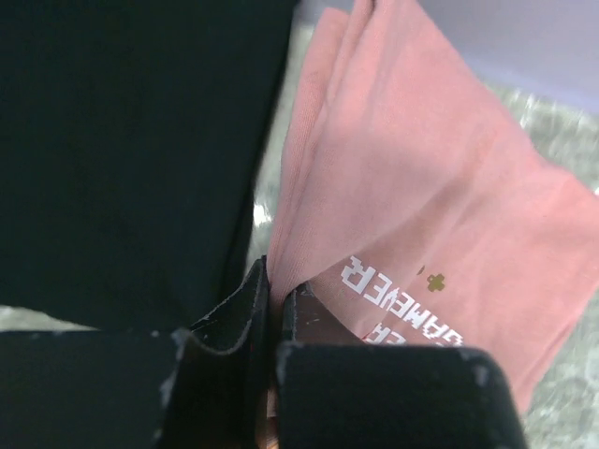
What's the depth to the spot at (566,268)?
Around 0.215 m.
Of the spot at (244,308) and the spot at (445,100), which is a longer way from the camera?
The spot at (445,100) is further away.
At what distance from the camera does the spot at (475,94) appear?
The camera is 0.185 m from the spot at (475,94).
Checking: how far is the spot at (513,130) from my camera right now?
Estimated at 0.197 m.
From where this photo was taken, how far away is the spot at (72,55)?
0.198 m from the camera.
How far is the spot at (589,243) from where the picture was taken?
That's 0.213 m.
Next, the distance between the spot at (475,94) and the spot at (566,268).
Approximately 0.120 m.
